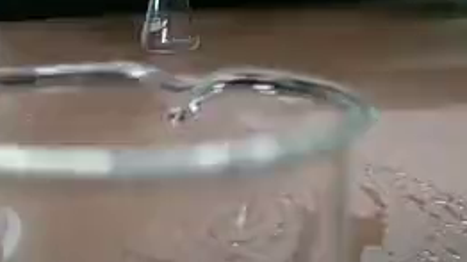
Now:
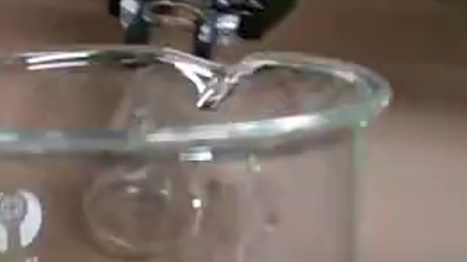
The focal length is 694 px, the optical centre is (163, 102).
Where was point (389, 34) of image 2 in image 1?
[317, 35]
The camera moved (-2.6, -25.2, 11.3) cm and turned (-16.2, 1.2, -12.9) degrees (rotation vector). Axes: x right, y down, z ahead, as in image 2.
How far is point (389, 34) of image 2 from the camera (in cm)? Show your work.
Same point in image 1: (317, 35)
Lens distortion: small
With the camera's turn undone = (317, 35) rotated by (16.2, -1.2, 12.9) degrees = (346, -134)
Parallax in y = -134 - 34 = -168 px
Pixels from centre = -134 - 102 = -236 px
Depth = (focal length * move down - pixels from centre * move ahead) / parallax = (694 * (-25.2) - (-236) * 11.3) / (-168) = (-17488.8 - (-2666.8)) / (-168) = -14822 / (-168) = 88.2 cm
